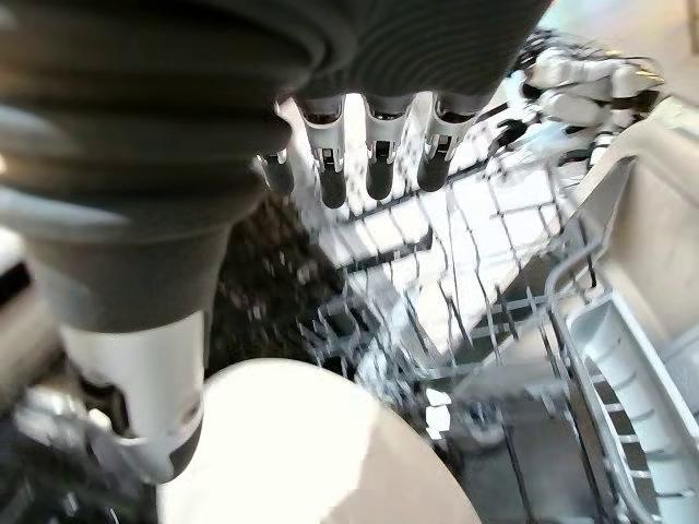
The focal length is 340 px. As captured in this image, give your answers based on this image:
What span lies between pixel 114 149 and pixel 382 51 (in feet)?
0.160

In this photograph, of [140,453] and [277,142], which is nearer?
[277,142]

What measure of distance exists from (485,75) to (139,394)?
10.7 cm

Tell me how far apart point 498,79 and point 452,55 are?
16 mm

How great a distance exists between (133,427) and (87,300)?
0.146 feet

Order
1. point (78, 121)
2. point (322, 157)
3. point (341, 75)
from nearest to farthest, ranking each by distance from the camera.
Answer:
point (78, 121) < point (341, 75) < point (322, 157)

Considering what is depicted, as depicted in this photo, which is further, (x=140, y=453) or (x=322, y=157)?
(x=322, y=157)

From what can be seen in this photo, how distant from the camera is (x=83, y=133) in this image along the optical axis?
0.146 ft

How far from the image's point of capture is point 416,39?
6.2 centimetres

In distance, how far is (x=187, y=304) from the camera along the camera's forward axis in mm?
73

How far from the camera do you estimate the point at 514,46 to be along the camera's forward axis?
2.74 inches

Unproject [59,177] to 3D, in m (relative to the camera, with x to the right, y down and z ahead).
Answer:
(-0.039, -0.014, 0.049)

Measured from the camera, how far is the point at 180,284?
6.5 centimetres

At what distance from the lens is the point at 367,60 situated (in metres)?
0.065

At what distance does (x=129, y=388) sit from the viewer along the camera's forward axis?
8.1 cm

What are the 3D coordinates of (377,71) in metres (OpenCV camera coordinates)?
(0.009, -0.041, 0.068)

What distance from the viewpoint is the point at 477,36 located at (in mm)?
64
